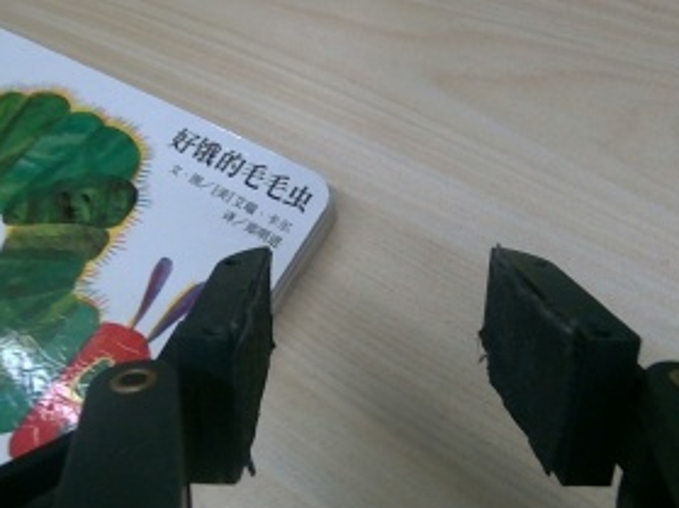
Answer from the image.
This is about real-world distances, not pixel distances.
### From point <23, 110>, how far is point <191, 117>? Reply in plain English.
Straight-line distance, point <23, 110> to point <191, 117>: 2.5 inches.

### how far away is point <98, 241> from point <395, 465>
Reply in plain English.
Going straight from point <395, 465> to point <98, 241> covers 4.2 inches.

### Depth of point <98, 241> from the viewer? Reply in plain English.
Point <98, 241> is at a depth of 6.1 inches.

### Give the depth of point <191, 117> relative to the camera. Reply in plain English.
In camera coordinates, point <191, 117> has a depth of 6.7 inches.

